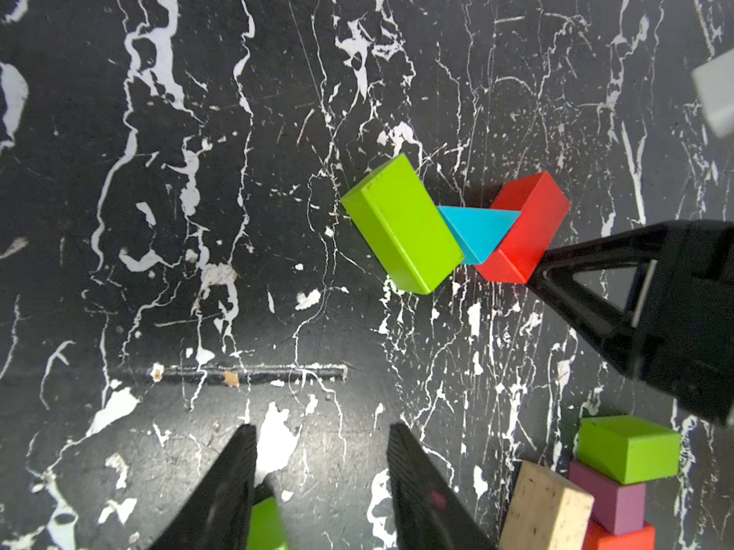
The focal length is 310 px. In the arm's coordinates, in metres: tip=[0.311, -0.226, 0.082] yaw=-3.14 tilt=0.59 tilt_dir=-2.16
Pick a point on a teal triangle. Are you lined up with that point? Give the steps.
Teal triangle: at (478, 227)
Where the gripper would land: (277, 373)
Offset right in the picture ≈ 0.098 m
Offset up in the picture ≈ 0.070 m
Picture right, in the arm's axes = (cos(yaw), sin(yaw)) = (cos(-3.14), sin(-3.14)) = (-1.000, -0.002)
Picture up, in the arm's axes = (-sin(yaw), cos(yaw)) = (0.002, -1.000)
Move = offset right × picture right + offset up × picture up = 0.098 × (-1.000, -0.002) + 0.070 × (0.002, -1.000) = (-0.098, -0.070) m
Goal = tip + move = (0.311, -0.226) + (-0.098, -0.070) = (0.213, -0.296) m
Length of the move = √((-0.098)² + (-0.070)²) = 0.120 m
Lined up (within 0.02 m)? 0.120 ≥ 0.02, so no
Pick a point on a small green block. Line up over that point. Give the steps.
Small green block: at (388, 204)
Where the gripper would land: (277, 373)
Offset right in the picture ≈ 0.045 m
Offset up in the picture ≈ 0.078 m
Picture right, in the arm's axes = (cos(yaw), sin(yaw)) = (cos(-3.14), sin(-3.14)) = (-1.000, -0.002)
Picture up, in the arm's axes = (-sin(yaw), cos(yaw)) = (0.002, -1.000)
Move = offset right × picture right + offset up × picture up = 0.045 × (-1.000, -0.002) + 0.078 × (0.002, -1.000) = (-0.045, -0.078) m
Goal = tip + move = (0.311, -0.226) + (-0.045, -0.078) = (0.266, -0.304) m
Length of the move = √((-0.045)² + (-0.078)²) = 0.090 m
Already lined up (within 0.02 m)? 0.090 ≥ 0.02, so no
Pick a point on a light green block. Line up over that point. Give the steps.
Light green block: at (267, 529)
Where the gripper would land: (277, 373)
Offset right in the picture ≈ -0.008 m
Offset up in the picture ≈ -0.059 m
Picture right, in the arm's axes = (cos(yaw), sin(yaw)) = (cos(-3.14), sin(-3.14)) = (-1.000, -0.002)
Picture up, in the arm's axes = (-sin(yaw), cos(yaw)) = (0.002, -1.000)
Move = offset right × picture right + offset up × picture up = -0.008 × (-1.000, -0.002) + (-0.059) × (0.002, -1.000) = (0.008, 0.059) m
Goal = tip + move = (0.311, -0.226) + (0.008, 0.059) = (0.319, -0.167) m
Length of the move = √(0.008² + 0.059²) = 0.060 m
Already lined up (within 0.02 m)? 0.060 ≥ 0.02, so no
